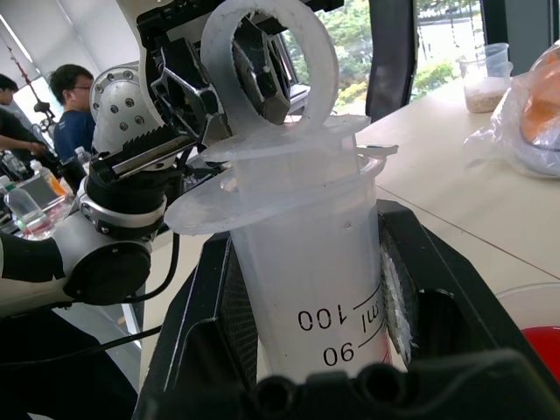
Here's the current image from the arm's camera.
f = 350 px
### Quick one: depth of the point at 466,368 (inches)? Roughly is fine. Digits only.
2

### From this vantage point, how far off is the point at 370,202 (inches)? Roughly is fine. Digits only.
3

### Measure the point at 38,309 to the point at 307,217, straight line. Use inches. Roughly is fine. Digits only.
11

